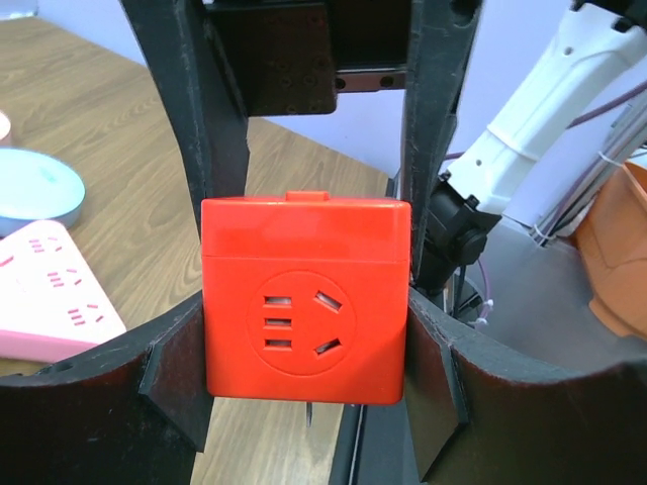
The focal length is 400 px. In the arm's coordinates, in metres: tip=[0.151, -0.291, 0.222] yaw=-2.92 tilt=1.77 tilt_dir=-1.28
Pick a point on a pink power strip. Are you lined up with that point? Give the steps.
Pink power strip: at (57, 312)
Where the gripper would land if lowered straight down: below the picture
Offset right in the picture ~ -0.148 m
Offset up in the picture ~ 0.092 m
Picture right, in the arm's axes = (cos(yaw), sin(yaw)) = (cos(-2.92), sin(-2.92)) = (-0.976, -0.220)
Picture up, in the arm's axes = (-sin(yaw), cos(yaw)) = (0.220, -0.976)
Move = offset right * picture right + offset up * picture up = -0.148 * (-0.976, -0.220) + 0.092 * (0.220, -0.976) = (0.165, -0.057) m
Target = tip + move = (0.151, -0.291) + (0.165, -0.057) = (0.316, -0.348) m
Length of the move = sqrt(0.165**2 + (-0.057)**2) = 0.175 m
Lined up (within 0.02 m)? 0.175 >= 0.02, so no
